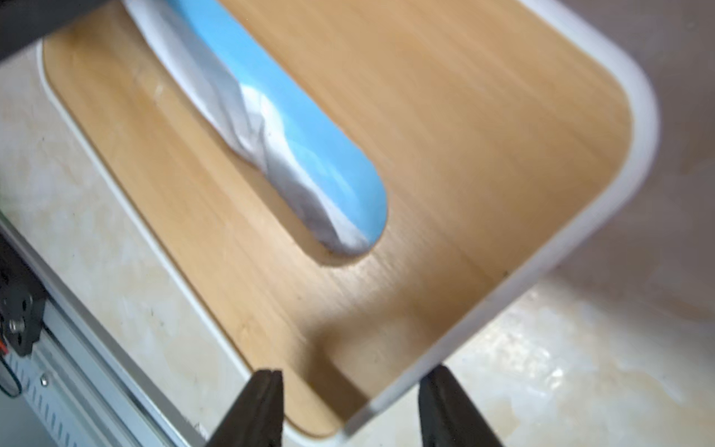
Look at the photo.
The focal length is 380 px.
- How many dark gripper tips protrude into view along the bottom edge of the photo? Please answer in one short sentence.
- Two dark gripper tips protrude into view along the bottom edge.
- Depth of the spot at <381, 20> from the viewer? Round it.
- 8 centimetres
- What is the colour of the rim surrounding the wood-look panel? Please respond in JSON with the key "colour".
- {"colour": "white"}
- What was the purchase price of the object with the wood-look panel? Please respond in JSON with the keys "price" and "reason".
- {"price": null, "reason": "The price cannot be determined from the photo."}
- how far the tissue paper located at <270, 99> from the spot at <272, 53>
Round it.
- 1 centimetre
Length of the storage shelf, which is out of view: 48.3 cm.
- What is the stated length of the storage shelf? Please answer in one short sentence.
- The stated length of the storage shelf is 48.3 cm.
